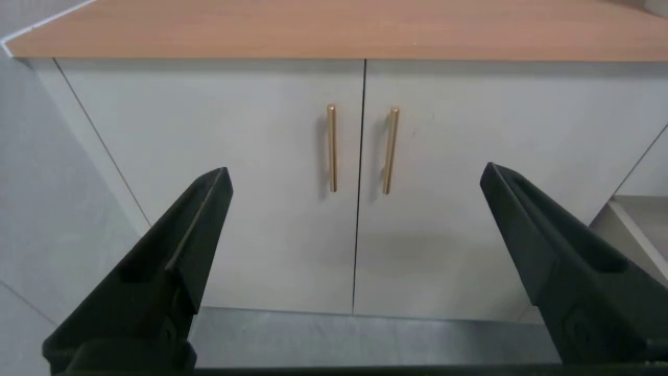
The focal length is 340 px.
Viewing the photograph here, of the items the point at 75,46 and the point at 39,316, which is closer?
the point at 75,46

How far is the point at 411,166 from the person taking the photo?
20.46 inches

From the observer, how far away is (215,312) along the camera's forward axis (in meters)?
0.962

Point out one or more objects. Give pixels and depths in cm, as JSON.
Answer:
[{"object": "cabinet doors", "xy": [361, 209], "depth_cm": 59.2}]

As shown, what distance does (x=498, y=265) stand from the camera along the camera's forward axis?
691mm

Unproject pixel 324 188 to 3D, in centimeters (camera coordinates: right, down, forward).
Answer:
(-1.6, -0.6, 55.9)

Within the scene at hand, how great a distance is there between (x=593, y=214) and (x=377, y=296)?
462 mm

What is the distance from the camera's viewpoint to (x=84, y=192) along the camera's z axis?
1.756ft

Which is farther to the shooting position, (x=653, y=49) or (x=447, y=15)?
(x=447, y=15)

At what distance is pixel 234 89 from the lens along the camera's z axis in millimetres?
440

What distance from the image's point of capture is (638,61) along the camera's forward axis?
1.256 feet

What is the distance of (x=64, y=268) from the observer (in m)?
0.501

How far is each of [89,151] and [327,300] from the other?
22.67 inches

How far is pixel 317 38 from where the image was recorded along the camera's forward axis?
402mm

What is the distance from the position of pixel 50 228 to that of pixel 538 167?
728 millimetres

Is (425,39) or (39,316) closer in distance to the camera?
(425,39)

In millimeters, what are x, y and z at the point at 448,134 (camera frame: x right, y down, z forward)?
(162, -82, 475)

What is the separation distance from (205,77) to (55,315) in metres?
0.416
